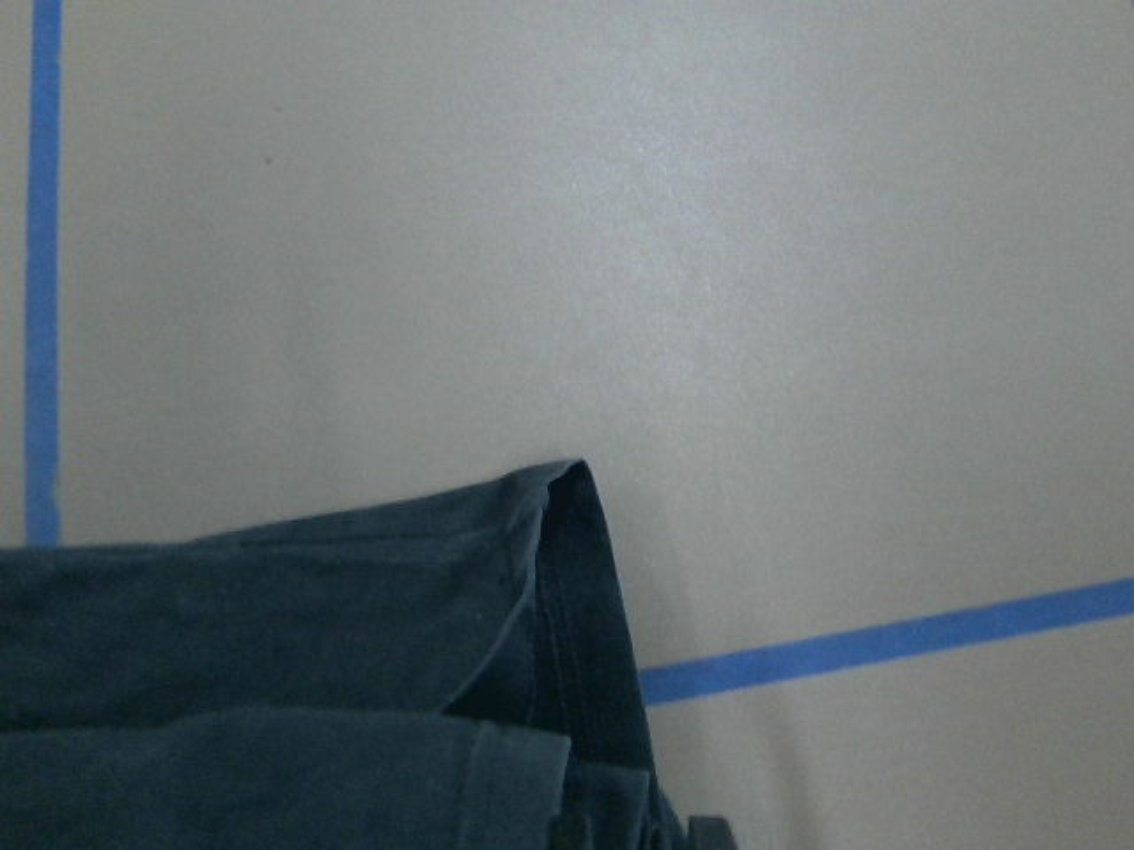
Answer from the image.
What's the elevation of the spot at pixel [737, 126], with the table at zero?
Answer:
About 0 millimeters
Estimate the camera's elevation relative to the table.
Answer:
About 239 millimeters
